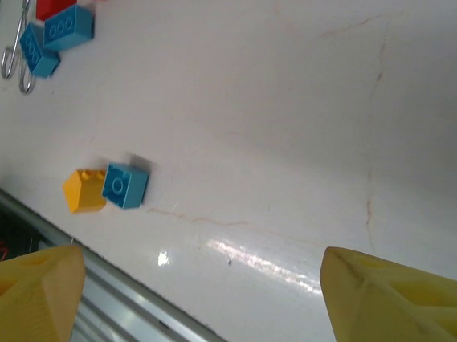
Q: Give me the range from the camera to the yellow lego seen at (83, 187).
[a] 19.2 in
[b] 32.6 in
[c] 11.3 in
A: [c] 11.3 in
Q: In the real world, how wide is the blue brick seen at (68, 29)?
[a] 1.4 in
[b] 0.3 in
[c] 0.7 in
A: [a] 1.4 in
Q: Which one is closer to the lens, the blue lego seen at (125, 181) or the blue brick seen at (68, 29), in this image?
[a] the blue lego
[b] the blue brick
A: [a] the blue lego
